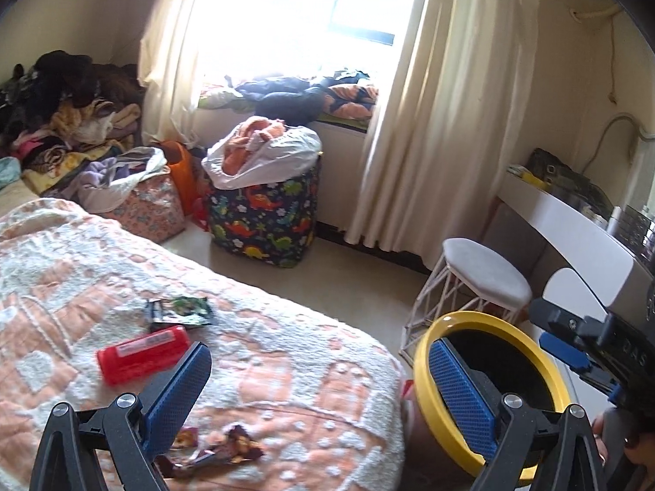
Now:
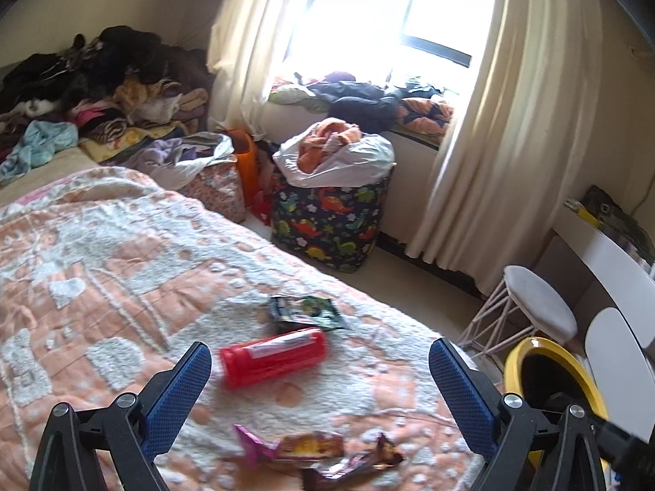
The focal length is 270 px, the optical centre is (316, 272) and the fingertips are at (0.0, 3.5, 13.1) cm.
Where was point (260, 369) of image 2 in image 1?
[126, 366]
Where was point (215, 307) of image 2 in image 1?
[105, 317]
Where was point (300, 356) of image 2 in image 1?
[161, 353]
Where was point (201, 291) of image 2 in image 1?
[96, 303]
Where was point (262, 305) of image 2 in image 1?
[142, 310]
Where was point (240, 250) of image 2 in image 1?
[133, 262]
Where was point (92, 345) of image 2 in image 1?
[20, 360]
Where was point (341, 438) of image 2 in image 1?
[196, 429]
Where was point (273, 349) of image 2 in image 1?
[137, 348]
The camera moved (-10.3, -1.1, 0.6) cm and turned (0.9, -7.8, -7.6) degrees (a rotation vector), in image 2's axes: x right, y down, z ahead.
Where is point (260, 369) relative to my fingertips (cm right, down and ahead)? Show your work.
In image 1: (126, 366)
Lens distortion: too large to triangulate
Depth by eye: about 19.1 cm
Right of the camera: about -4.2 cm
Down from the camera: about 7.3 cm
From the fingertips = (right, down, depth) - fingertips = (-4.2, 7.3, 19.1) - (0.0, 3.5, 13.1) = (-4.2, 3.8, 6.0) cm
If I closed now, would that point be between the fingertips? no
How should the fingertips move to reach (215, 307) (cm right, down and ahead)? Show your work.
In image 1: (105, 317)
Lens distortion: too large to triangulate
Depth by eye: about 24.3 cm
Right of the camera: about -9.6 cm
Down from the camera: about 3.4 cm
From the fingertips = (right, down, depth) - fingertips = (-9.6, 3.4, 24.3) - (0.0, 3.5, 13.1) = (-9.6, -0.1, 11.2) cm
If I closed now, would that point be between the fingertips? no
